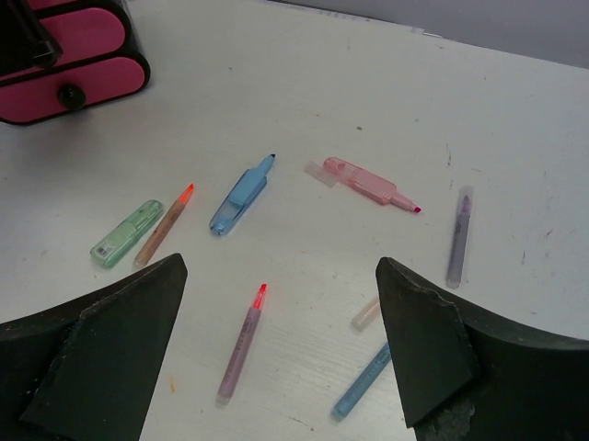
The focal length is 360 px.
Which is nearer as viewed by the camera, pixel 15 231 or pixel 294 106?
pixel 15 231

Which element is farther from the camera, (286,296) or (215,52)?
(215,52)

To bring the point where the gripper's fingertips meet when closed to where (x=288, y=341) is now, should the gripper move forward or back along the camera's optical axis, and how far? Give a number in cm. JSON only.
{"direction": "forward", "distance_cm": 16.9}

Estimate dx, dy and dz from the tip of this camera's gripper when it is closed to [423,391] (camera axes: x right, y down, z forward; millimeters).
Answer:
(42, 29, -51)

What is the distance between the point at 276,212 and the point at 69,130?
29.6 centimetres

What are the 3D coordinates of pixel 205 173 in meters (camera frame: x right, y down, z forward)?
(-0.102, -0.061, 0.413)

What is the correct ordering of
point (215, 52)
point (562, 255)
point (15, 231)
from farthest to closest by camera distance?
point (215, 52) > point (15, 231) > point (562, 255)

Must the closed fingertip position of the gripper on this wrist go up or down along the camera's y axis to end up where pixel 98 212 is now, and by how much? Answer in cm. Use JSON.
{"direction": "up", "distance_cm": 3.1}

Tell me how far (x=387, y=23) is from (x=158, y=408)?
59.5 centimetres

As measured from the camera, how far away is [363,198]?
391mm

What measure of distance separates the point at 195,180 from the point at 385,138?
22.9 cm

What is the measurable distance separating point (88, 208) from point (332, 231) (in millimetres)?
268

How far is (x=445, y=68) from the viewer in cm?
49.5

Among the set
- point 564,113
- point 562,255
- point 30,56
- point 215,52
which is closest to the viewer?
point 30,56

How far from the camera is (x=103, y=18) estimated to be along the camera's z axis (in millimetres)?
394

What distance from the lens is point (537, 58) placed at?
541 millimetres

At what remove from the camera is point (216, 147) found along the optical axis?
1.418ft

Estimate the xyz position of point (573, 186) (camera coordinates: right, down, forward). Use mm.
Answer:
(307, -43, 392)

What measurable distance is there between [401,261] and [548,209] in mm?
175

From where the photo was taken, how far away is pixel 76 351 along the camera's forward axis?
3.04 inches

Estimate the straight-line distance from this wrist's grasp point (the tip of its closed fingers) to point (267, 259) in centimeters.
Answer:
21.0

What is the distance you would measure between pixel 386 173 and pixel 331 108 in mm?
119

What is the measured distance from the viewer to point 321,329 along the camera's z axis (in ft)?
1.057

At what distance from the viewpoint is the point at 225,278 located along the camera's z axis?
349 millimetres

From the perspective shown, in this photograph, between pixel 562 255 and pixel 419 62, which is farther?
pixel 419 62

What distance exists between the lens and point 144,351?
113 mm

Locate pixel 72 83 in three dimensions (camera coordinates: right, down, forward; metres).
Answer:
(-0.270, -0.173, 0.432)
